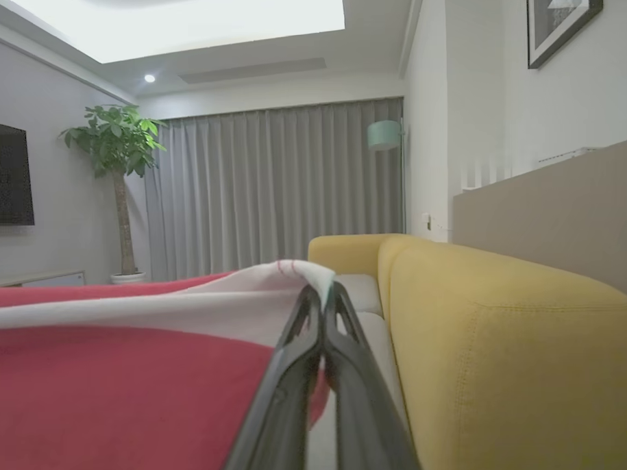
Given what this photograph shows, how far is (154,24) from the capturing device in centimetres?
277.5

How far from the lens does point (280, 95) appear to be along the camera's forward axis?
3871 mm

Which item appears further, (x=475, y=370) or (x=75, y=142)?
(x=75, y=142)

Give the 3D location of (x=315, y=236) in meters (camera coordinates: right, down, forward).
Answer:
(0.023, 0.016, 3.856)

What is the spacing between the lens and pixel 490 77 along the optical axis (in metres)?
1.70

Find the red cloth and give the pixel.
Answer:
[51, 390]

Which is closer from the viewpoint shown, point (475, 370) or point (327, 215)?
point (475, 370)

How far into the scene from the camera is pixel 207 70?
3614 mm

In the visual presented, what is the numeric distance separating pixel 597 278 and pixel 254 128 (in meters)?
3.77

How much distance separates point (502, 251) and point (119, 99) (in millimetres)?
4147

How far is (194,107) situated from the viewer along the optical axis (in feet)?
13.10

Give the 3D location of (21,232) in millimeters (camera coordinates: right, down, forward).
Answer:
(-2222, -20, 2557)

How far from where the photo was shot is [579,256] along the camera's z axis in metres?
0.66

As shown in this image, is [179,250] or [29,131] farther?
[179,250]

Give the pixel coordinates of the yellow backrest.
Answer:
(525, 349)

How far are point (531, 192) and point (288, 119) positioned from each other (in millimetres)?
3348

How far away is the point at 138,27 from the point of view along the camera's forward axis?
2.80 meters

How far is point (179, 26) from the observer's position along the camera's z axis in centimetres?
282.0

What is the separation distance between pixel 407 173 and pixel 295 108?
147.5 cm
